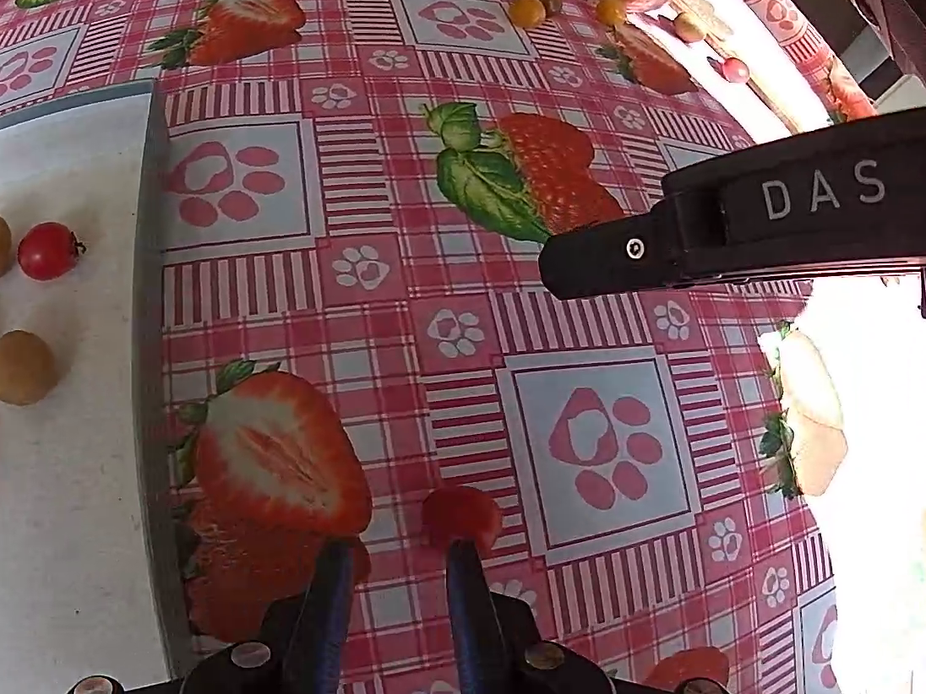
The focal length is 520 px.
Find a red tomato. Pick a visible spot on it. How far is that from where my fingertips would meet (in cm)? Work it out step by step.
Where the fingertips would meet: at (399, 557), depth ≈ 13.1 cm
Red tomato: at (461, 515), depth ≈ 16.2 cm
Forward = object depth − fingertip depth = 16.2 − 13.1 = 3.1 cm
Right of the fingertips ≈ 1.9 cm
Down from the fingertips ≈ -0.5 cm
Distance = √(forward² + right² + down²) = √(3.1² + 1.9² + (-0.5)²) = 3.7 cm
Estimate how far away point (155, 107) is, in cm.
14.9
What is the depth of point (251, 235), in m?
0.177
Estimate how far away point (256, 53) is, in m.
0.201
